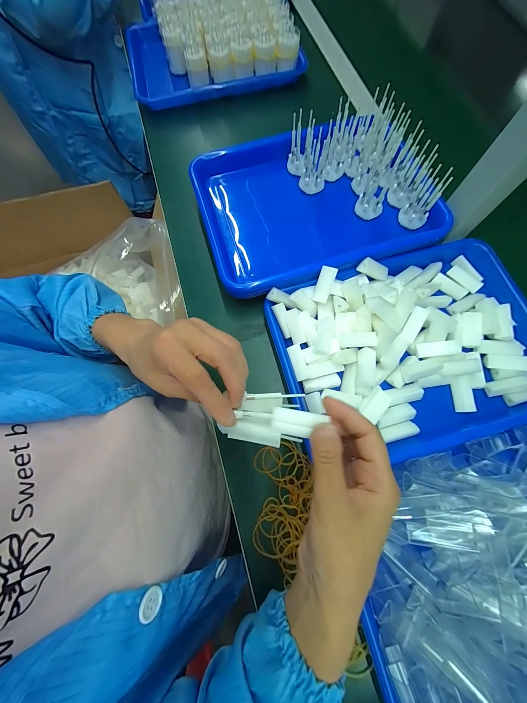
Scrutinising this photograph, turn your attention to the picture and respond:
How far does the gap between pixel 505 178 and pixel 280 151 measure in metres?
0.30

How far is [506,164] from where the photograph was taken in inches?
10.98

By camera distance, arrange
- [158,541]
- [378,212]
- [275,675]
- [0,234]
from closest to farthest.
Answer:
[275,675]
[158,541]
[378,212]
[0,234]

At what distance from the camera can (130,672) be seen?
6.65 inches

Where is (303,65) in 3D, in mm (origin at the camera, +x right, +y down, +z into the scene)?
(76, -540, 475)

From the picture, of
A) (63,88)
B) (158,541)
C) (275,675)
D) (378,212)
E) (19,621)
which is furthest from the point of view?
(63,88)

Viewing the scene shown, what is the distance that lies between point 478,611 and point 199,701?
0.25 m

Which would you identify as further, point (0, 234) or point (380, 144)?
point (0, 234)

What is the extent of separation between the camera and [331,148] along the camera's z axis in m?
0.38

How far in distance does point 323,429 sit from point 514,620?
241 millimetres

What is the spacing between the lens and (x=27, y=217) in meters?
0.54

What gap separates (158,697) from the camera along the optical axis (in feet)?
0.67

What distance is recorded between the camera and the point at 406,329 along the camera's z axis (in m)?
0.32

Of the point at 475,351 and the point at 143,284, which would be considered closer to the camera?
the point at 475,351

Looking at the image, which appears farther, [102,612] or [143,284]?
[143,284]

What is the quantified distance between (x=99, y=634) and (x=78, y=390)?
165 millimetres

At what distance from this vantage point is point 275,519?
29.1 cm

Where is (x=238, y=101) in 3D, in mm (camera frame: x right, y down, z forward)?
(-50, -494, 496)

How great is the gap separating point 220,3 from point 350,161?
427mm

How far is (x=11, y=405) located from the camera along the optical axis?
168mm

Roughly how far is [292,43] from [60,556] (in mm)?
766

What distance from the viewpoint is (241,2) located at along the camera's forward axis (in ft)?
1.53

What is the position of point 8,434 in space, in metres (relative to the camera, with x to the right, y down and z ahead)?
(-0.171, 0.056, 0.169)
